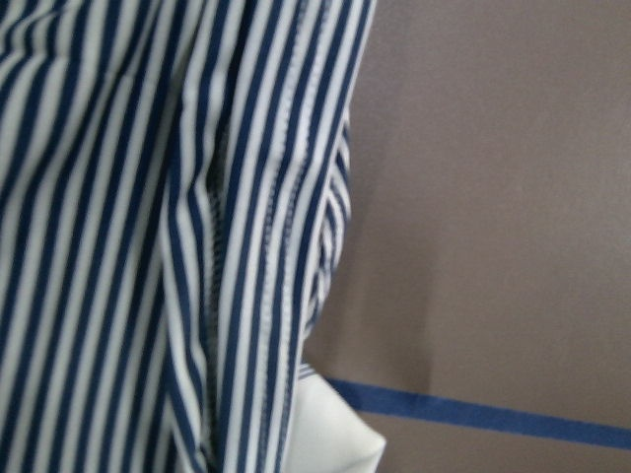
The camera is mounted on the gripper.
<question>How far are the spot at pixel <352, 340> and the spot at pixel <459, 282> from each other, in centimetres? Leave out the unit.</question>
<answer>4.6</answer>
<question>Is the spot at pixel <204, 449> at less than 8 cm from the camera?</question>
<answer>No</answer>
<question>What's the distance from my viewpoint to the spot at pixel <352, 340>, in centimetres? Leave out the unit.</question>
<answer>15.6</answer>
